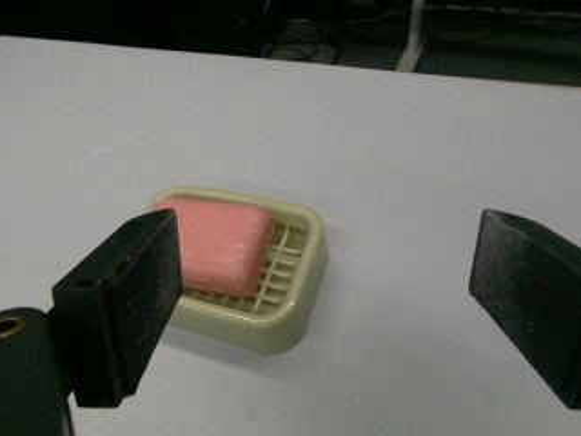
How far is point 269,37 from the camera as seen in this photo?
1844mm

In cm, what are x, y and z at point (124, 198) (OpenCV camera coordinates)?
(-13.6, -1.6, 32.2)

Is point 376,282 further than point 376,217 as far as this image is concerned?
No

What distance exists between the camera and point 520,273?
0.084m

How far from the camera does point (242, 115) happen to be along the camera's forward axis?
374 millimetres

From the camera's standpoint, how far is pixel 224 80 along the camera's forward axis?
418 millimetres

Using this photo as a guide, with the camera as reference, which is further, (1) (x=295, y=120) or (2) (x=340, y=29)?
(2) (x=340, y=29)

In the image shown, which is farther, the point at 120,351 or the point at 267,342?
the point at 267,342

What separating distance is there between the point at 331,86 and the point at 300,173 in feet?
0.401

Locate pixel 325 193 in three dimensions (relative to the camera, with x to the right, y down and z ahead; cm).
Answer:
(2.7, -1.8, 29.6)

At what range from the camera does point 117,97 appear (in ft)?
1.398

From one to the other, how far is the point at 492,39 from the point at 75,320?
200.5cm

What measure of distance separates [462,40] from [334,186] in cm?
173.4

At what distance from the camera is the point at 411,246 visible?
0.257 meters

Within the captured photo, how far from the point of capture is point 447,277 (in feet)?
0.787

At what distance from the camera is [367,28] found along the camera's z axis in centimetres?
186.2

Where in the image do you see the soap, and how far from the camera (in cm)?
[218, 244], 22.2 cm

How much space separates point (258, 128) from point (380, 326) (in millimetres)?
212

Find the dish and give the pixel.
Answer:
(295,300)
